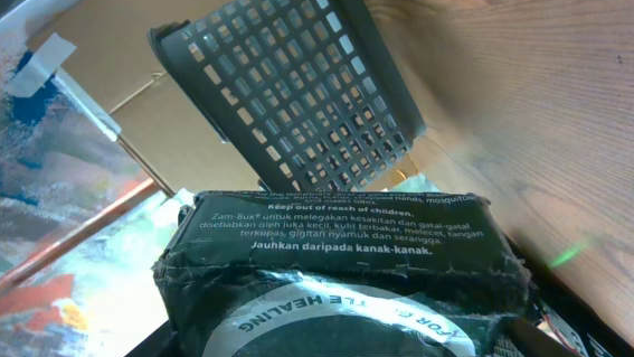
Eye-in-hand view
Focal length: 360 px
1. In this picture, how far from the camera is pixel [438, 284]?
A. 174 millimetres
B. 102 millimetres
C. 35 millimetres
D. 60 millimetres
D
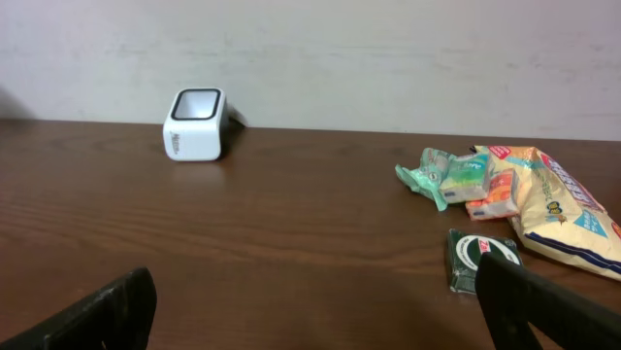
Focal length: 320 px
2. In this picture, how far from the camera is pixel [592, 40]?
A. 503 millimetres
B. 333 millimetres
A
